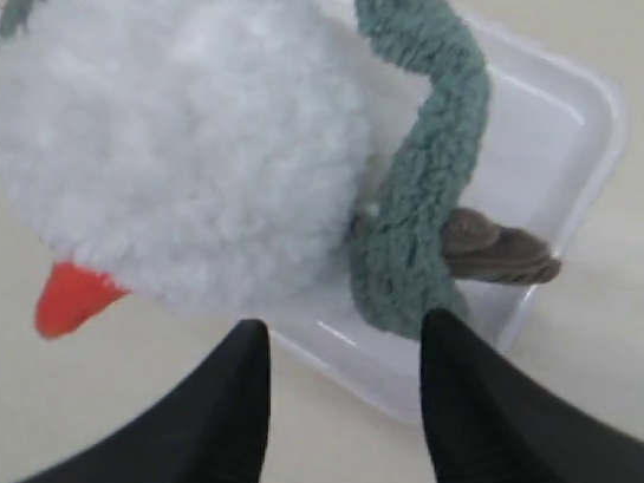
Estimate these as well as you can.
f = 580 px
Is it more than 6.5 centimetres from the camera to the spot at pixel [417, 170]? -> Yep.
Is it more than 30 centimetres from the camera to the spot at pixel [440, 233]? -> Nope.
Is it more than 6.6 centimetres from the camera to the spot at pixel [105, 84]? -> Yep.
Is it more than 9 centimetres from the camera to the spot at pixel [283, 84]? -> Yep.
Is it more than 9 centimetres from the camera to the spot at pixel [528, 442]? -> Nope.
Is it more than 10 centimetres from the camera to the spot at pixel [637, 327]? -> Yep.
